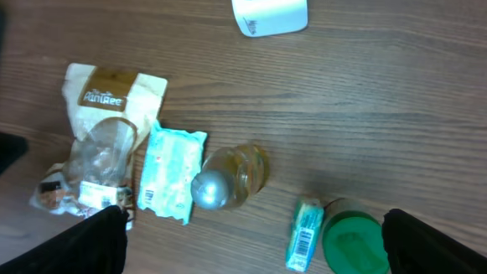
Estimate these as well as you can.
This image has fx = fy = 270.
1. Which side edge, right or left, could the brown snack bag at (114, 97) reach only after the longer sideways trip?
right
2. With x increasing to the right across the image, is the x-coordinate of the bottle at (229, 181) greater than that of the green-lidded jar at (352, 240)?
no
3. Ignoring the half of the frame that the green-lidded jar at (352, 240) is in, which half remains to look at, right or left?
left
